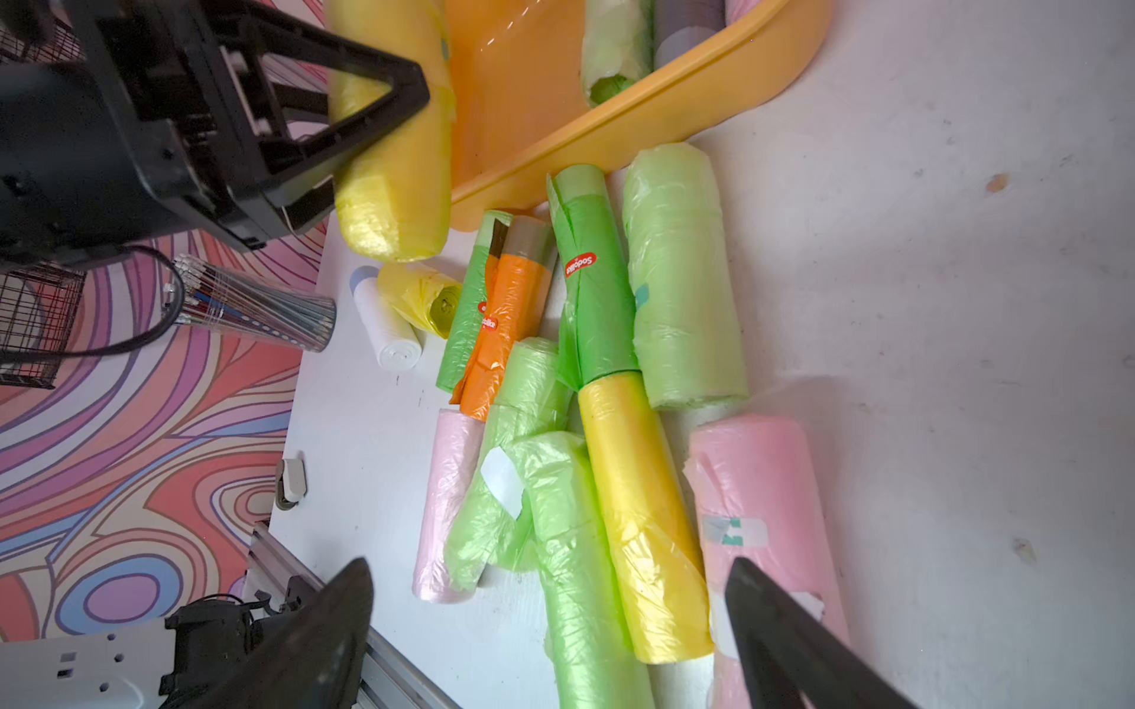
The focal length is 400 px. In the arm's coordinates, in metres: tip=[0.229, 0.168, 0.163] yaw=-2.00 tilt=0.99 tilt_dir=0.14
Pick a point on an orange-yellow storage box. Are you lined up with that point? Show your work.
Orange-yellow storage box: at (644, 116)
Where the gripper would land, going straight down: (706, 542)
Offset right in the picture ≈ -0.006 m
Offset up in the picture ≈ 0.217 m
Picture right, in the arm's axes = (cos(yaw), sin(yaw)) = (cos(-2.00), sin(-2.00)) = (-0.416, -0.909)
Picture up, in the arm's axes = (-sin(yaw), cos(yaw)) = (0.909, -0.416)
Move = offset right · picture right + offset up · picture up = -0.006 · (-0.416, -0.909) + 0.217 · (0.909, -0.416) = (0.200, -0.085) m
Goal = tip + move = (0.229, 0.168) + (0.200, -0.085) = (0.429, 0.083) m
Length of the move = √(0.200² + (-0.085)²) = 0.217 m
Lined up (within 0.02 m)? 0.217 ≥ 0.02, so no
